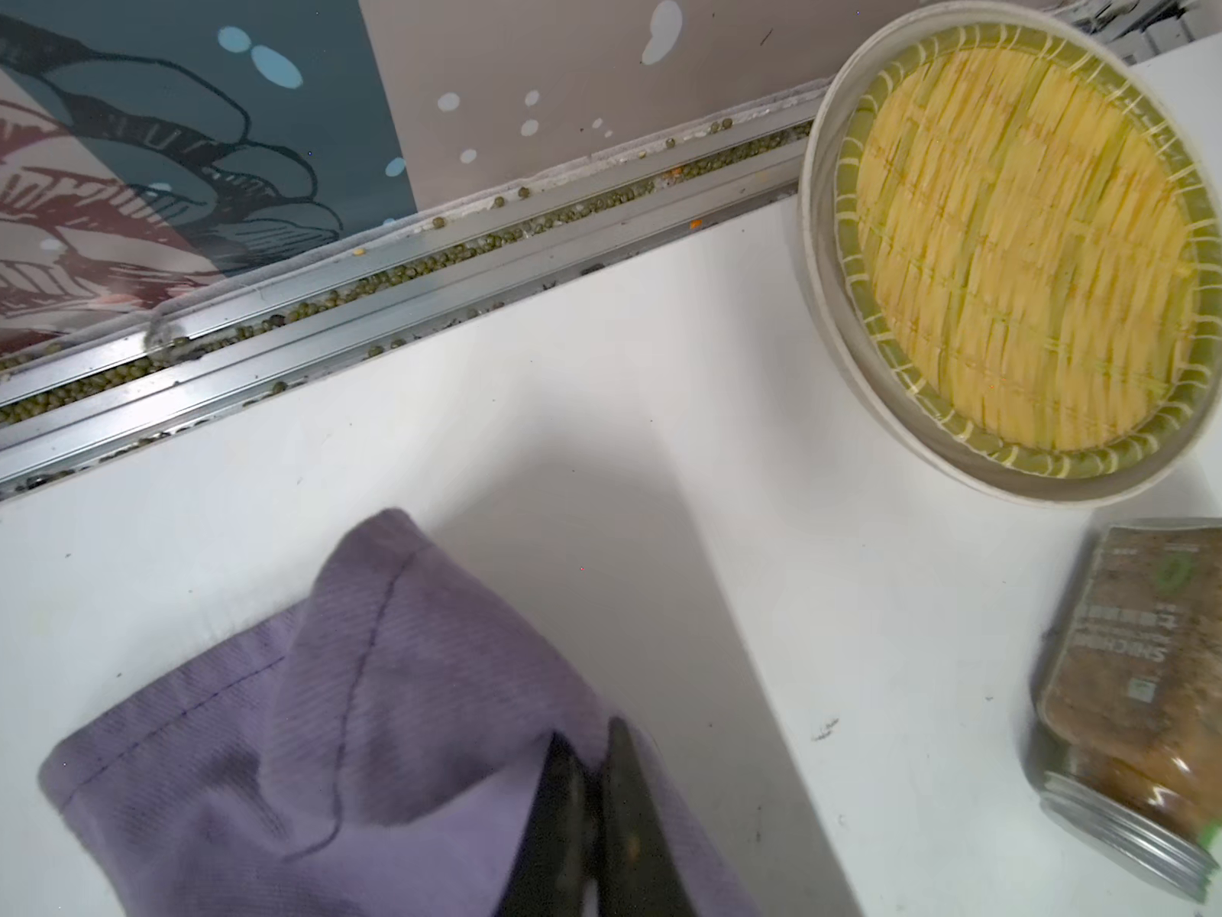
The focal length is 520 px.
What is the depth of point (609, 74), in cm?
21.6
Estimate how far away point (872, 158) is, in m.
0.202
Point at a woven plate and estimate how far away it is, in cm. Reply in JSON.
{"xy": [1030, 243], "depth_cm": 22.2}
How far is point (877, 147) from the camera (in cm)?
20.3
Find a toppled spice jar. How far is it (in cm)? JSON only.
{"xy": [1178, 695], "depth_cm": 16.7}
